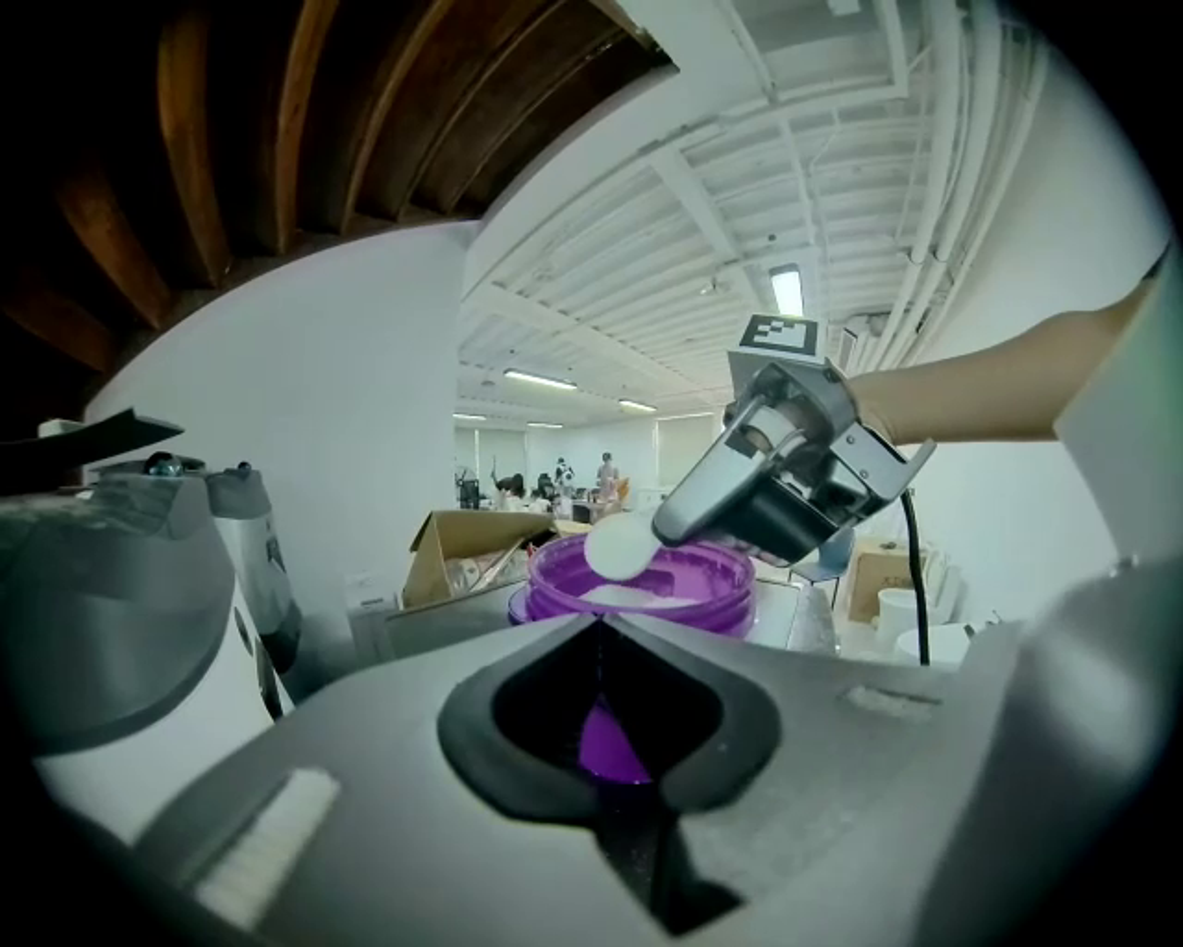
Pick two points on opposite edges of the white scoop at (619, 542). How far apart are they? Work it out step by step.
Physical size ≈ 4.3 cm
Opposite edges: (607, 516), (635, 576)
Size in the image = sqrt((635 - 607)^2 + (576 - 516)^2) = 66 px
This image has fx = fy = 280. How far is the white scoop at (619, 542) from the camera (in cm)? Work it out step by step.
Distance from the camera = focal length * physical size / size in the image = 280 * 4.3 / 66 = 18.2 cm
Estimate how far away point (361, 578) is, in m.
0.806
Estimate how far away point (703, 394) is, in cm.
465.9
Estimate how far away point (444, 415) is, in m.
1.282
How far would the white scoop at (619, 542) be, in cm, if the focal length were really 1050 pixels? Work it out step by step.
Distance from the camera = focal length * physical size / size in the image = 1050 * 4.3 / 66 = 68.4 cm
